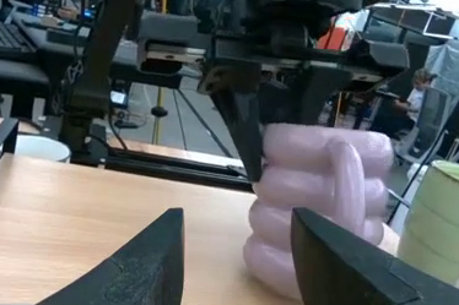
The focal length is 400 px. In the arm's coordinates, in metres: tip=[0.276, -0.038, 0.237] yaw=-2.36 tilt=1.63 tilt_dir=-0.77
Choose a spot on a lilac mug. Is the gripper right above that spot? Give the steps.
Lilac mug: at (328, 162)
Going straight down, the gripper lands: below the image
Gap right in the image ≈ 0.069 m
Gap up in the image ≈ 0.129 m
Image right, in the arm's axes = (cos(yaw), sin(yaw)) = (cos(-2.36), sin(-2.36)) = (-0.710, -0.704)
Image up, in the arm's axes = (-sin(yaw), cos(yaw)) = (0.704, -0.710)
Move = gap right · image right + gap up · image up = 0.069 · (-0.710, -0.704) + 0.129 · (0.704, -0.710) = (0.042, -0.140) m
Target = tip + move = (0.276, -0.038) + (0.042, -0.140) = (0.318, -0.178) m
Length of the move = √(0.042² + (-0.140)²) = 0.146 m
Lined up (within 0.02 m)? 0.146 ≥ 0.02, so no
